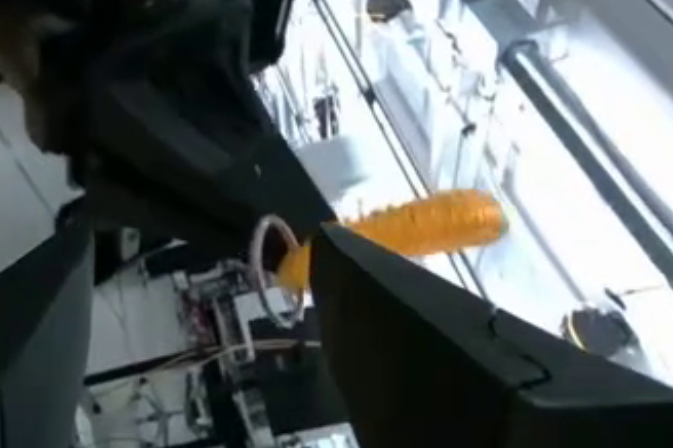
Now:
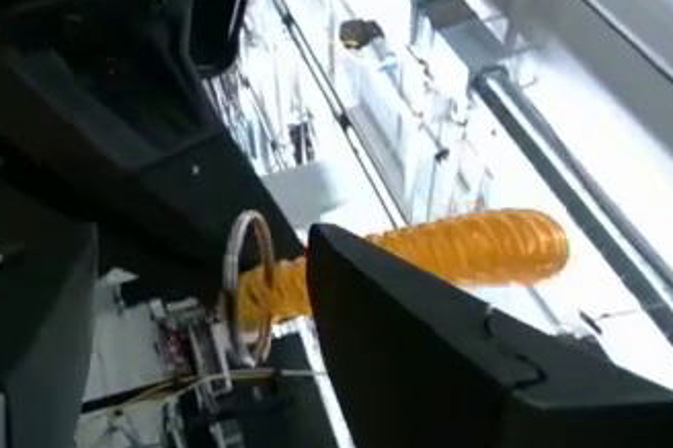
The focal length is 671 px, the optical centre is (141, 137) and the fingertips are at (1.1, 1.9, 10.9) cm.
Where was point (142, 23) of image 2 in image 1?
[210, 51]
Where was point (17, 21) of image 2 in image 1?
[117, 59]
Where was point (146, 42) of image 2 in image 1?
[214, 66]
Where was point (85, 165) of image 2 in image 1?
[171, 169]
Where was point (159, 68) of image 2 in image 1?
[218, 84]
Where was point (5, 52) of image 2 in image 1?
[110, 85]
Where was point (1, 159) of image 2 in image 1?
[98, 161]
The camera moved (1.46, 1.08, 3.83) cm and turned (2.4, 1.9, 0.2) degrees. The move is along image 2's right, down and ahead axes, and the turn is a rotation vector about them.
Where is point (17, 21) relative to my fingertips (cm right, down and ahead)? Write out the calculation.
Match in image 1: (117, 59)
Lens distortion: small
With the camera's turn undone = (117, 59) rotated by (-2.4, -1.9, -0.2) degrees = (95, 87)
Parallax in x = 95 - 17 = 78 px
Pixels from centre = 95 - 141 = -46 px
Depth = (focal length * move right - pixels from centre * move ahead) / parallax = (671 * 1.46 - (-46) * 3.83) / 78 = (979.66 - (-176.18)) / 78 = 1155.84 / 78 = 14.8 cm
Right of the camera = (x - centre x) * depth / focal length = (17 - 141) * 14.8 / 671 = -2.7 cm
Down from the camera = (y - centre y) * depth / focal length = (21 - 137) * 14.8 / 671 = -2.6 cm
Offset = (right, down, depth) - fingertips = (-2.7, -2.6, 14.8) - (1.1, 1.9, 10.9) = (-3.8, -4.5, 3.9) cm
If I closed now, would that point be between the fingertips? no
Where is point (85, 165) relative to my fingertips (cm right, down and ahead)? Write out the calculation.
Match in image 1: (171, 169)
Lens distortion: small
With the camera's turn undone = (171, 169) rotated by (-2.4, -1.9, -0.2) degrees = (149, 197)
Parallax in x = 149 - 85 = 64 px
Pixels from centre = 149 - 141 = 8 px
Depth = (focal length * move right - pixels from centre * move ahead) / parallax = (671 * 1.46 - 8 * 3.83) / 64 = (979.66 - 30.64) / 64 = 949.02 / 64 = 14.8 cm
Right of the camera = (x - centre x) * depth / focal length = (85 - 141) * 14.8 / 671 = -1.2 cm
Down from the camera = (y - centre y) * depth / focal length = (165 - 137) * 14.8 / 671 = 0.6 cm
Offset = (right, down, depth) - fingertips = (-1.2, 0.6, 14.8) - (1.1, 1.9, 10.9) = (-2.3, -1.3, 3.9) cm
If I closed now, would that point be between the fingertips? no
